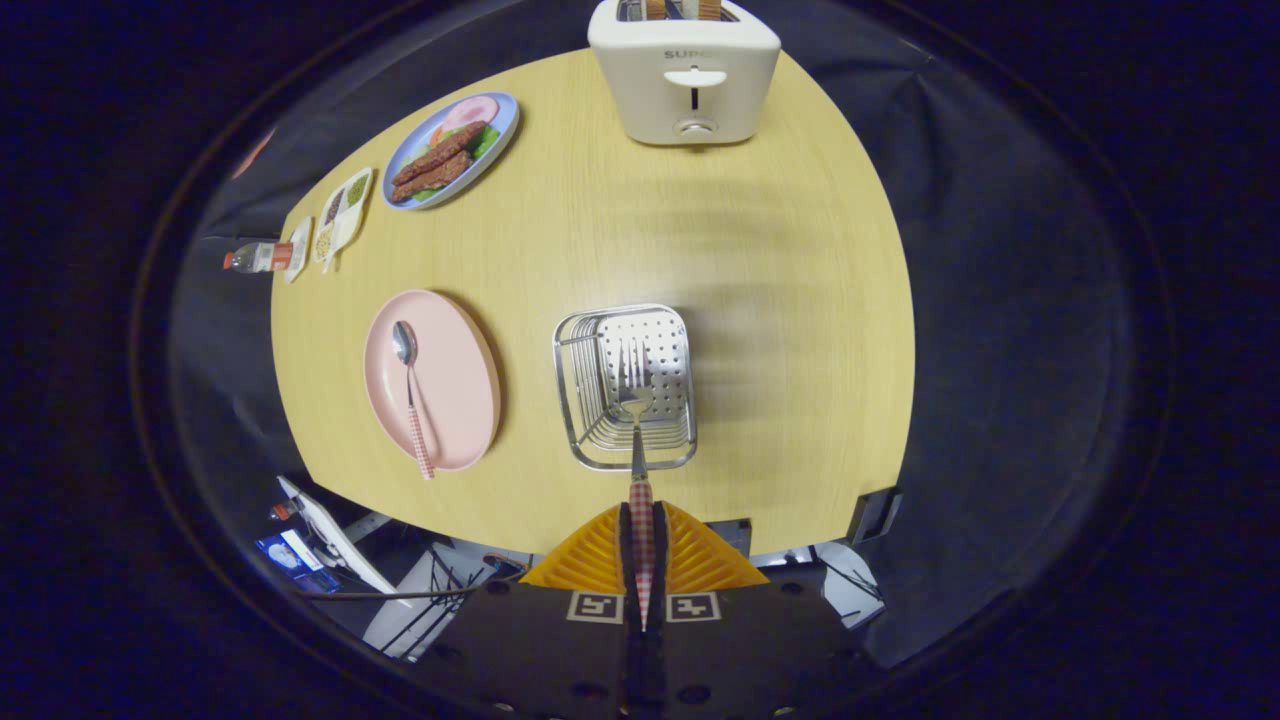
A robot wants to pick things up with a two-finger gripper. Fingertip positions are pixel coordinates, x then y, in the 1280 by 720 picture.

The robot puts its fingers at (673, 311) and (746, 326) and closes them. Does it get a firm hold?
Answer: No

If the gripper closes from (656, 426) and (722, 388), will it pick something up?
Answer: Yes

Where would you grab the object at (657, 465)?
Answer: [[668, 392], [711, 399]]

